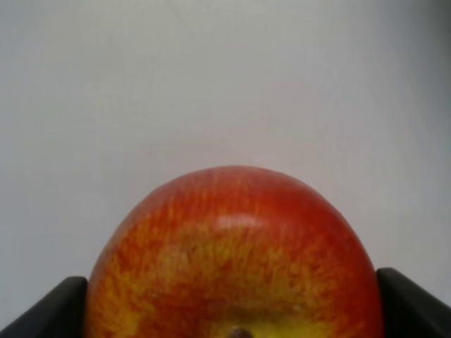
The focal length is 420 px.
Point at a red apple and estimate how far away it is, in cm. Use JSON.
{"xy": [232, 247], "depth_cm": 9.3}
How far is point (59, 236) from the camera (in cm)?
15.8
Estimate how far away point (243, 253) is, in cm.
9.3
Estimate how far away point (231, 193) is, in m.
0.099
